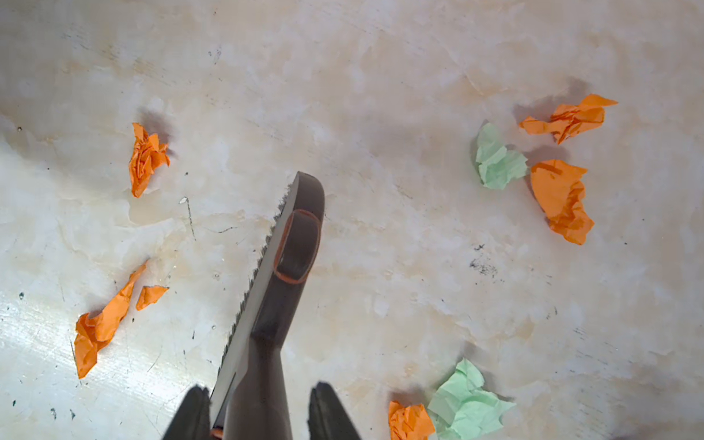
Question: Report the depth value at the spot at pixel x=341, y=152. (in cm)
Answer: 34.6 centimeters

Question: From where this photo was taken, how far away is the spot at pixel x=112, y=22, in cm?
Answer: 27.8 centimeters

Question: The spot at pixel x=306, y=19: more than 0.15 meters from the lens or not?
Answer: yes

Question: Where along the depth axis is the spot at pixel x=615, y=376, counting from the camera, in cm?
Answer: 43.4 centimeters

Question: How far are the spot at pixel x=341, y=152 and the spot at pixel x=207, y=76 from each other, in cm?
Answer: 13.2 centimeters

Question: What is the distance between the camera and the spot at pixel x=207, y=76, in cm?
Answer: 30.6 centimeters

